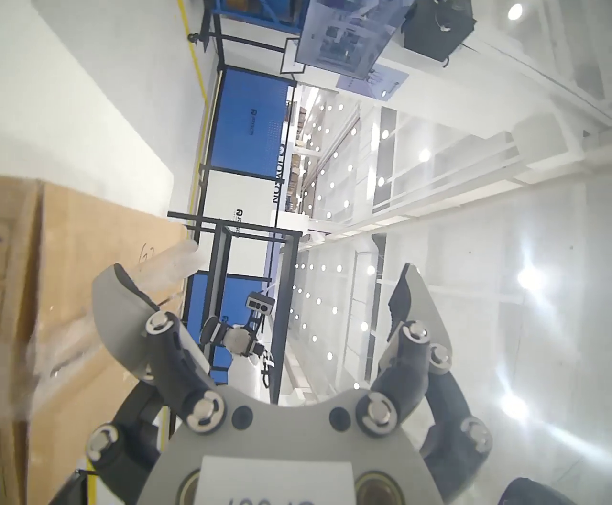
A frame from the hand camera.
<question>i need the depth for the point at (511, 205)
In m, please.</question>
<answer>Approximately 4.84 m.</answer>
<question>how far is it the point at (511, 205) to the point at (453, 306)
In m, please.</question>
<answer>Approximately 2.64 m.</answer>
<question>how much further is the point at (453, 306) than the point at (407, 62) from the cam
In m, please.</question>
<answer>Approximately 2.05 m.</answer>
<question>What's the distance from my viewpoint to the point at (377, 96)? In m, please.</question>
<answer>Approximately 3.36 m.</answer>
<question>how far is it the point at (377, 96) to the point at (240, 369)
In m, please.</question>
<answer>Approximately 4.12 m.</answer>
